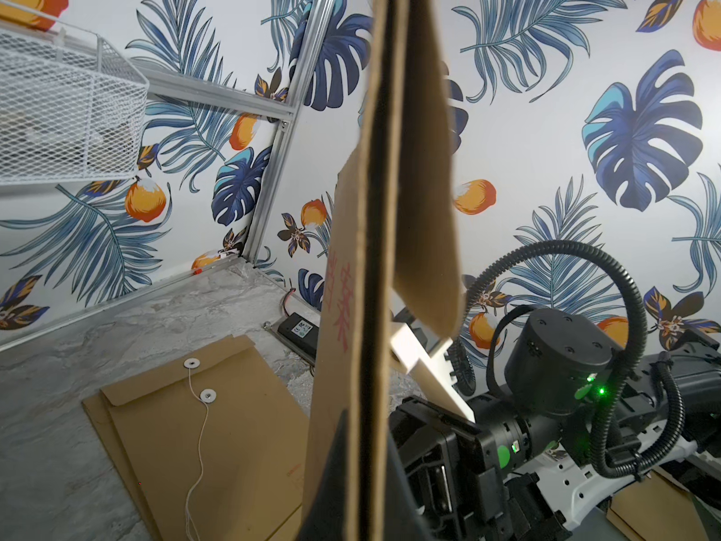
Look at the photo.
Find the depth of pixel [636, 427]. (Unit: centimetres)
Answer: ~25.6 centimetres.
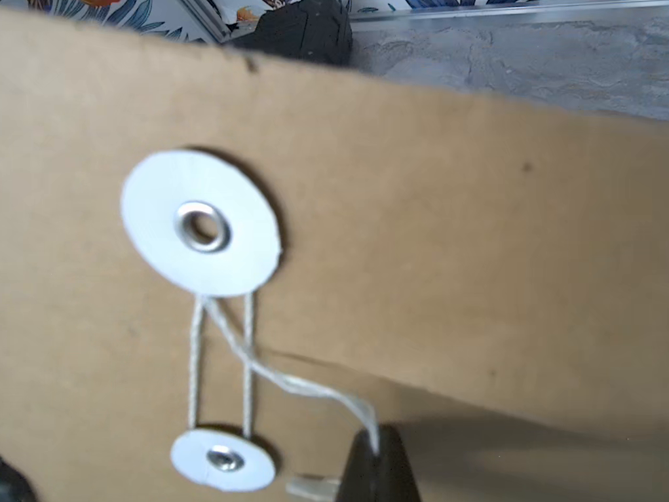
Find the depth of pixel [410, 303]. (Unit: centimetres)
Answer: ~6.6 centimetres.
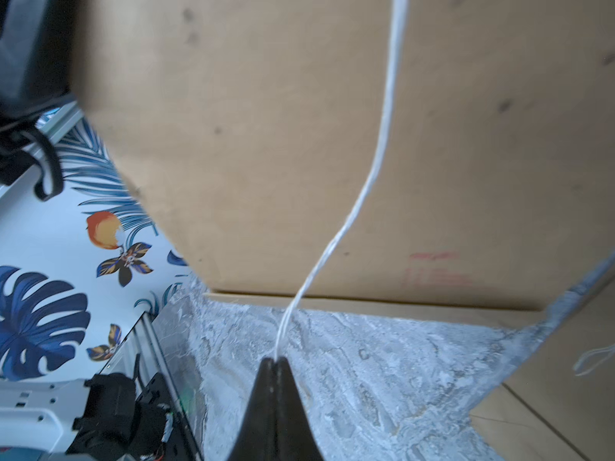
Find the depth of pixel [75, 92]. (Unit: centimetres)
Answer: ~10.3 centimetres.
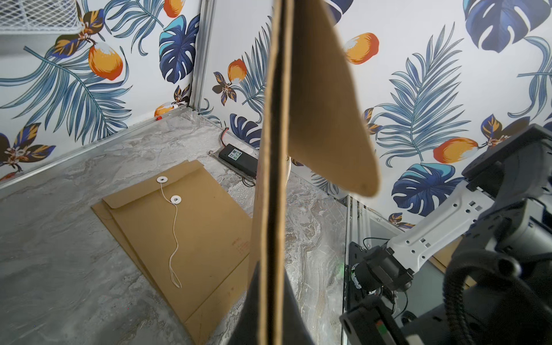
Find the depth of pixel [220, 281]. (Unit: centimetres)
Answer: ~39.4 centimetres.
